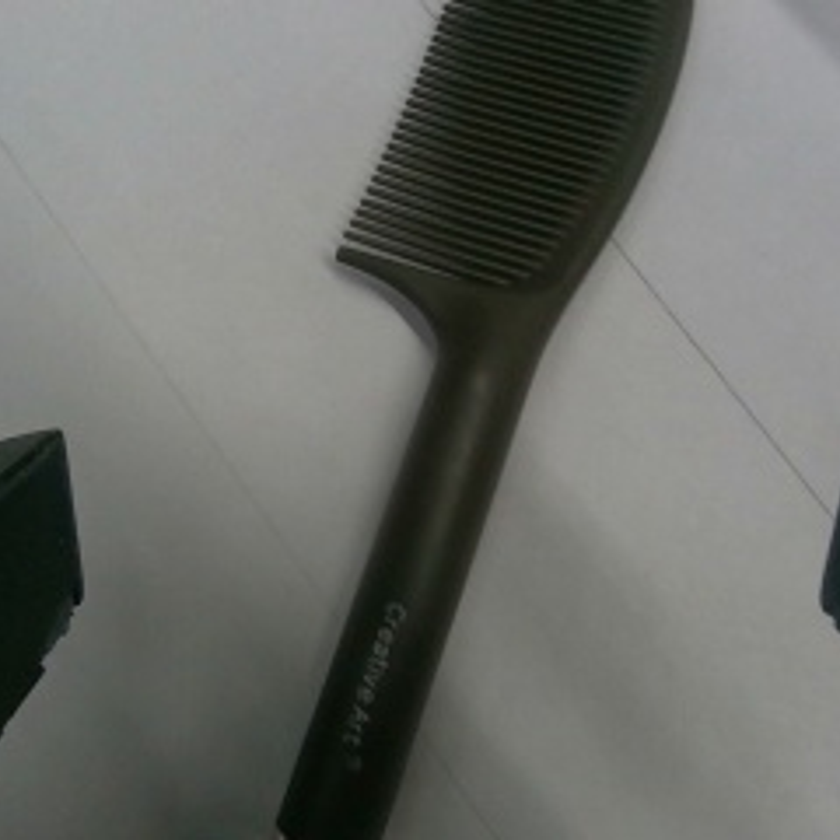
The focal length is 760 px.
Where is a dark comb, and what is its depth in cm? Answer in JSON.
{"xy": [505, 183], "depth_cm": 15.4}
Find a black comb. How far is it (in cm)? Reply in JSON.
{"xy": [533, 113], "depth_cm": 15.6}
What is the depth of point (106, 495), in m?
0.15
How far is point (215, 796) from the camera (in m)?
0.15
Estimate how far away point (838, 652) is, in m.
0.15
